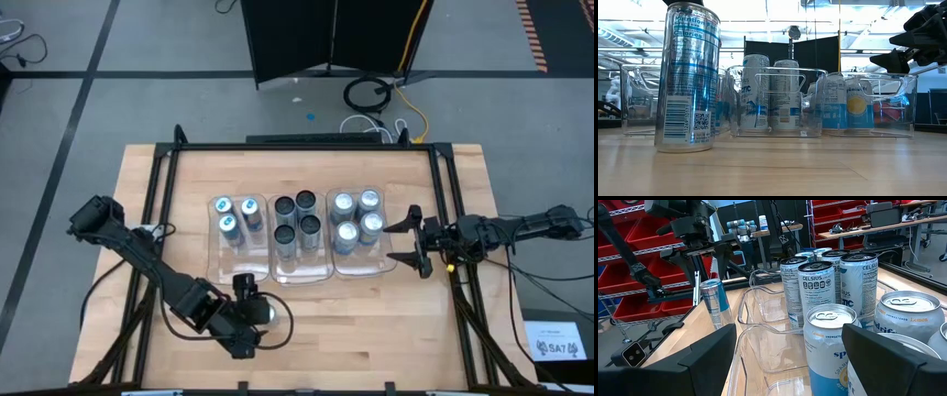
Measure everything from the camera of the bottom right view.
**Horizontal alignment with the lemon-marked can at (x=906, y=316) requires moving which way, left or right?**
right

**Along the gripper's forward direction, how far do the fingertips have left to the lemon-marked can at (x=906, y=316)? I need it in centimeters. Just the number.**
6.8

